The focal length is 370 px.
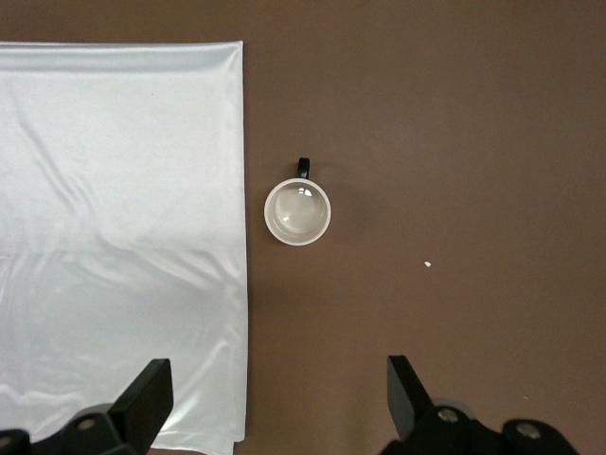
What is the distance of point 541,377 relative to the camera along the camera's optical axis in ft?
2.054

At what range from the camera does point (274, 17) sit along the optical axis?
0.572 metres

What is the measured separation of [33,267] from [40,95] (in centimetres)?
29.1

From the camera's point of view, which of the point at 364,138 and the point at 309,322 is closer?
the point at 364,138

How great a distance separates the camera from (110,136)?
0.601 meters

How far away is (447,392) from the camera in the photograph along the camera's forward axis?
635 mm

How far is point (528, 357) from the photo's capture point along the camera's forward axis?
2.042 feet

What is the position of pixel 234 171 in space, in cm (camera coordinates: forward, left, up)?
(60.3, 11.7, 9.5)

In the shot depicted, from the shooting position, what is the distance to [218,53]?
58.0cm

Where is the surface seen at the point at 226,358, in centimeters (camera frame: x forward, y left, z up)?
(64.0, 13.7, -22.7)

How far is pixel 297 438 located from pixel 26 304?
537 mm

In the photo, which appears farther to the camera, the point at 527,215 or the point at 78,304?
the point at 78,304

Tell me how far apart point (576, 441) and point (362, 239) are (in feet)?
1.707

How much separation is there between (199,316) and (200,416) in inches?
7.39

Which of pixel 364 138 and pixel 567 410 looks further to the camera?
pixel 567 410

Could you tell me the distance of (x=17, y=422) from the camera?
0.667m

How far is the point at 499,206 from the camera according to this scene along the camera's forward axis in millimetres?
594
